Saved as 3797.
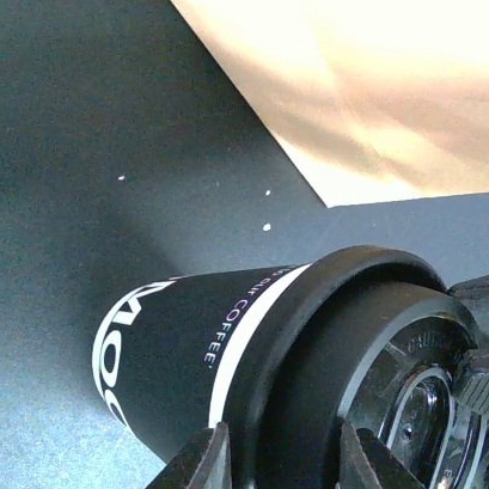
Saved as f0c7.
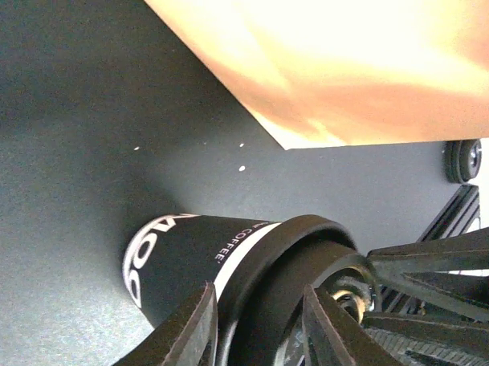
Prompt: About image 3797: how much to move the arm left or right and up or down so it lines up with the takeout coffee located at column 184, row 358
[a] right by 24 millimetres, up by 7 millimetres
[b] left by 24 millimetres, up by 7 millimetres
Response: [b] left by 24 millimetres, up by 7 millimetres

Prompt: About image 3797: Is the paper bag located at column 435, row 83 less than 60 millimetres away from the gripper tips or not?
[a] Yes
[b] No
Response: [b] No

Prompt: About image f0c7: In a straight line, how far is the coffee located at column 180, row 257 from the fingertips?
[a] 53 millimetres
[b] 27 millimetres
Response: [a] 53 millimetres

